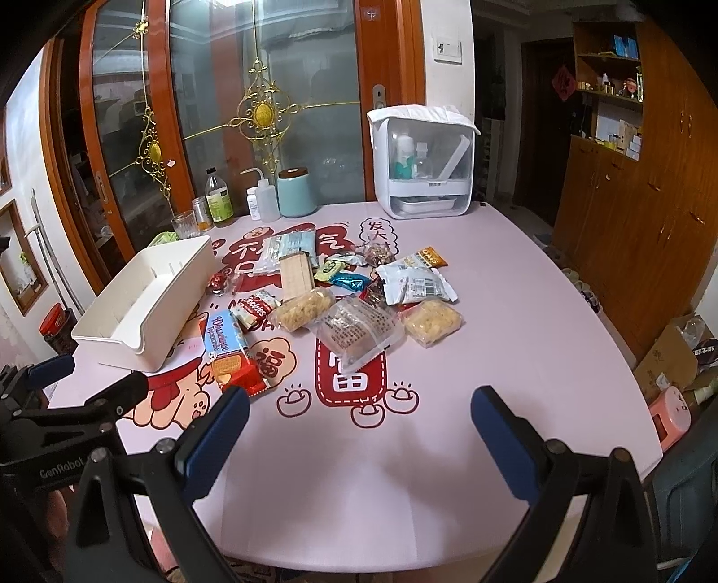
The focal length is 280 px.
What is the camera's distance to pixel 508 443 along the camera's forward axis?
76 millimetres

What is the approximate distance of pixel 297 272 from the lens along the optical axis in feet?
1.62

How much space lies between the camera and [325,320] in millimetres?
375

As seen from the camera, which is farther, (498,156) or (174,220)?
(498,156)

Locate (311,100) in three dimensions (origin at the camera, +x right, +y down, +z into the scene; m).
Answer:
(-0.143, -0.620, 0.633)

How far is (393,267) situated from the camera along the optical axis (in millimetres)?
454

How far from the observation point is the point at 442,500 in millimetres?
219

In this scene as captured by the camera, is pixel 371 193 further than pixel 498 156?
No

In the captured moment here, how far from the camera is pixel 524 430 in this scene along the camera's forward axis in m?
0.07

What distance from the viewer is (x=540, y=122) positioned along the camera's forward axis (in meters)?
1.87

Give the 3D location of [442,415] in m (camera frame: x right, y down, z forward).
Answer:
(0.096, 0.125, 0.295)

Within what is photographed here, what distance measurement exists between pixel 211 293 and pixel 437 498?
1.695ft

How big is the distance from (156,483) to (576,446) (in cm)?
39.1

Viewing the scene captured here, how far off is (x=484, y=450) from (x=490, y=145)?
3260mm

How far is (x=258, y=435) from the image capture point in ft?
0.93

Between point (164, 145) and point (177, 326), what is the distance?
71.1 centimetres

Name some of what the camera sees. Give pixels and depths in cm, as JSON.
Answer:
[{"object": "white foil bag", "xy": [414, 283], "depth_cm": 41.9}, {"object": "white plastic bin", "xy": [189, 269], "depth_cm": 43.9}]

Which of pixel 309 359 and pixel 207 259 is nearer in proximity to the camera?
pixel 309 359
